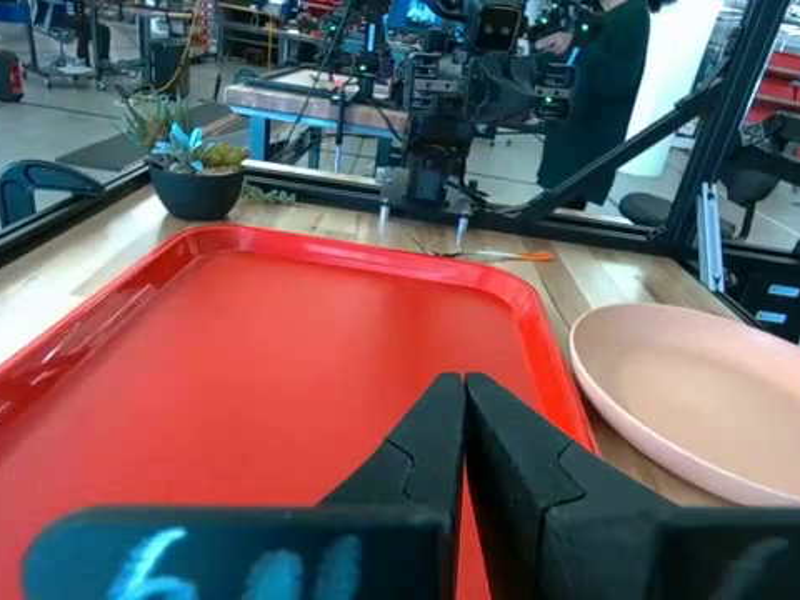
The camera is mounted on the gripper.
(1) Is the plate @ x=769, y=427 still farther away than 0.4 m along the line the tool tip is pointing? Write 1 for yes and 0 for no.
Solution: 0
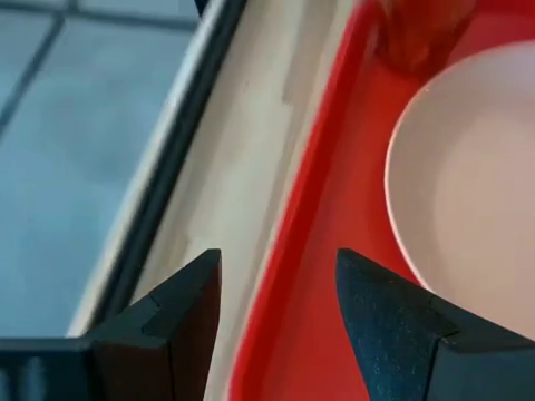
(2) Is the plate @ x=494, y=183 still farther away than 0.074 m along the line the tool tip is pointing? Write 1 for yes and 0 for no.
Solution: 1
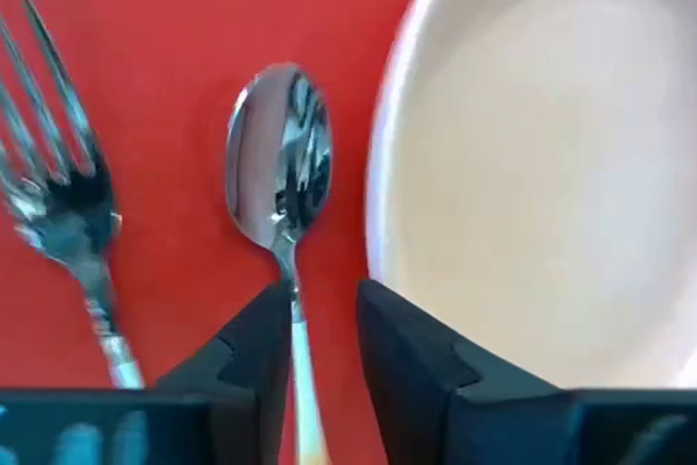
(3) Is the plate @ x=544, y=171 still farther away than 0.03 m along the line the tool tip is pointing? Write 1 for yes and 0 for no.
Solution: 1
